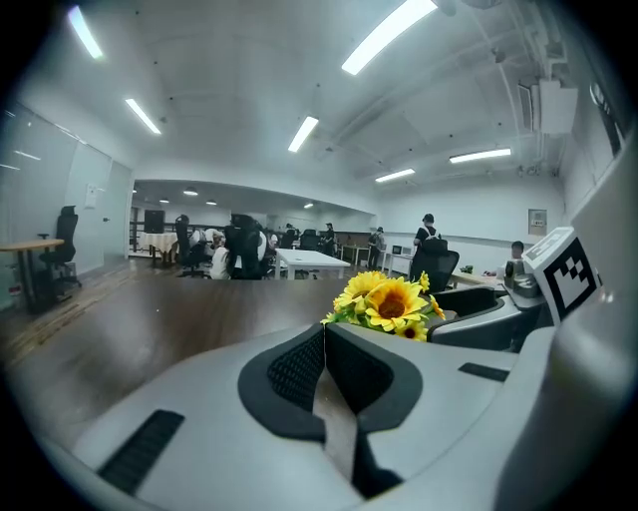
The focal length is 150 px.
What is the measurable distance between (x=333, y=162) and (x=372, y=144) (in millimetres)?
1392

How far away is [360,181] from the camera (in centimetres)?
488.5

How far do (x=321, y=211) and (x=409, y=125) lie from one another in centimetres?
398.6

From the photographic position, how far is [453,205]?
3056 millimetres

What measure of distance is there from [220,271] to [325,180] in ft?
12.505

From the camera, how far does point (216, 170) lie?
2.986 metres

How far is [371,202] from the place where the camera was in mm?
5202

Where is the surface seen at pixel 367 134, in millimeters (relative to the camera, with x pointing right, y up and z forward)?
(991, 2552, 2655)

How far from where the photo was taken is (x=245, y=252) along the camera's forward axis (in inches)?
68.58

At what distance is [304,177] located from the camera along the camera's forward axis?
4057 millimetres

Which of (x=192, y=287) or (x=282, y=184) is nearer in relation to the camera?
(x=192, y=287)

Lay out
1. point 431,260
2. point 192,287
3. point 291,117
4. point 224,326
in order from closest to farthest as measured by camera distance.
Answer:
point 224,326 < point 192,287 < point 431,260 < point 291,117

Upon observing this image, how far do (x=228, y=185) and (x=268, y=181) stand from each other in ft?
3.402

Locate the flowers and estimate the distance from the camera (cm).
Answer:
[394,302], 18.8 cm

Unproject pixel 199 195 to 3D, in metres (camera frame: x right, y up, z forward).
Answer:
(-3.683, 1.766, 3.677)

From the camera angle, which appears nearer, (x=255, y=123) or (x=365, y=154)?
(x=255, y=123)

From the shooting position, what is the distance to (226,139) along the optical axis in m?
2.832

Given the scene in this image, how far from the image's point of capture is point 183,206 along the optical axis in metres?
3.508
